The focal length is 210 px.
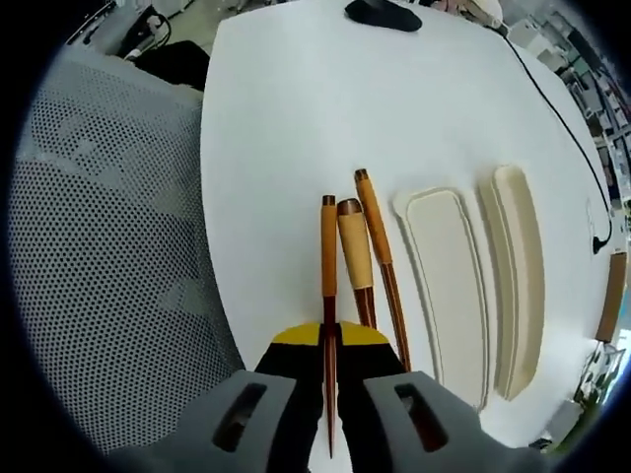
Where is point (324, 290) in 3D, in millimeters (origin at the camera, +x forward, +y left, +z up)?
(117, 1, -35)

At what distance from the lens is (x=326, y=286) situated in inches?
4.63

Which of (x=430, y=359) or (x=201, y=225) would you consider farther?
(x=201, y=225)

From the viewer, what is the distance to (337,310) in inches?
4.87

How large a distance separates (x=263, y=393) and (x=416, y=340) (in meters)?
0.113

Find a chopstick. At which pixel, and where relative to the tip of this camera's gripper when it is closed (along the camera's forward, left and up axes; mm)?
[327, 258], offset (-8, 10, 39)

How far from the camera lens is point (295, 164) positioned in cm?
13.4

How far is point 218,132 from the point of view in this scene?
0.450 ft

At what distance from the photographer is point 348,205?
12.7 centimetres

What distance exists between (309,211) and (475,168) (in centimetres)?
14.2

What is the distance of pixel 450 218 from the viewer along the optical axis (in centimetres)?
13.1

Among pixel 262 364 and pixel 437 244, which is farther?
pixel 437 244

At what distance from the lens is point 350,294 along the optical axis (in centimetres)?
12.5

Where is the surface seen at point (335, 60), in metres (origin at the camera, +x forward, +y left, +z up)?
(0.147, -0.009, 0.159)

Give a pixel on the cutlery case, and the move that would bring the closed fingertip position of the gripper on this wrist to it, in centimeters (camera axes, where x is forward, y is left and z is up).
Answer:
(455,285), offset (-0.2, -8.2, 1.6)

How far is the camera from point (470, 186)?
5.30 inches

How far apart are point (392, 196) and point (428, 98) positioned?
10.9 cm

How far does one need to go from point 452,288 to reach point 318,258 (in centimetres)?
9.7

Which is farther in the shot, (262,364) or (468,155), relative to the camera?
(468,155)
